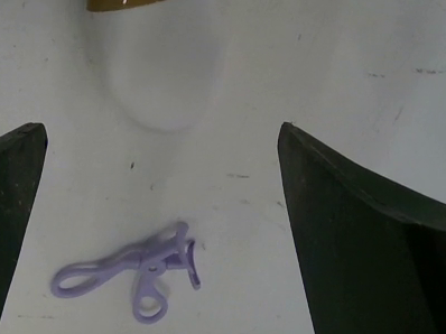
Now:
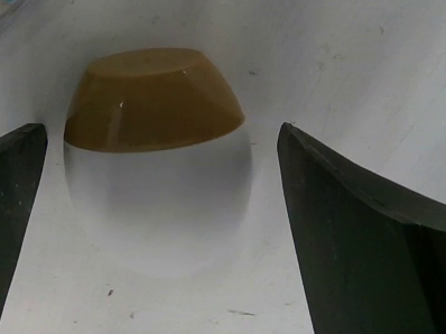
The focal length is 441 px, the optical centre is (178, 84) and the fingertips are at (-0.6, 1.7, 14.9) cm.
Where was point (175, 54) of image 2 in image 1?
out of view
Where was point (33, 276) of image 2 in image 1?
[69, 156]
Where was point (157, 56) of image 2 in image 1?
out of view
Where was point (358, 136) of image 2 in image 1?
out of view
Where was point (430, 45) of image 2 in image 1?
out of view
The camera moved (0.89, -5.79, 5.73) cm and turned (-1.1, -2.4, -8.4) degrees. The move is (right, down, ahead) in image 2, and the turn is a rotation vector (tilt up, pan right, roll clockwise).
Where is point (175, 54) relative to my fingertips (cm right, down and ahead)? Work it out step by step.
Match in image 1: out of view, so can't triangulate
Estimated depth: about 13.2 cm
Right of the camera = (x - centre x) * depth / focal length = (175 - 178) * 13.2 / 441 = -0.1 cm
Down from the camera = (y - centre y) * depth / focal length = (54 - 84) * 13.2 / 441 = -0.9 cm
From the fingertips = (right, down, depth) - fingertips = (-0.1, -0.9, 13.2) - (-0.6, 1.7, 14.9) = (0.5, -2.6, -1.7) cm
Would the fingertips close on that exact spot? no
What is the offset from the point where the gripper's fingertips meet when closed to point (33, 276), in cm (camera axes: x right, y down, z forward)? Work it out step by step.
Match in image 1: (69, 156)
Lens distortion: small
Corrected for the turn = (69, 156) rotated by (1.1, 2.4, 8.4) degrees = (80, 132)
Disparity in y = 132 - 276 = -144 px
Pixels from centre = 132 - 84 = 48 px
Depth = (focal length * move down - pixels from centre * move ahead) / disparity = (441 * (-5.79) - 48 * 5.73) / (-144) = (-2553.39 - 275.04) / (-144) = -2828.43 / (-144) = 19.6 cm
Right of the camera = (x - centre x) * depth / focal length = (33 - 178) * 19.6 / 441 = -6.4 cm
Down from the camera = (y - centre y) * depth / focal length = (276 - 84) * 19.6 / 441 = 8.5 cm
From the fingertips = (right, down, depth) - fingertips = (-6.4, 8.5, 19.6) - (-0.6, 1.7, 14.9) = (-5.8, 6.8, 4.7) cm
Would the fingertips close on that exact spot? no
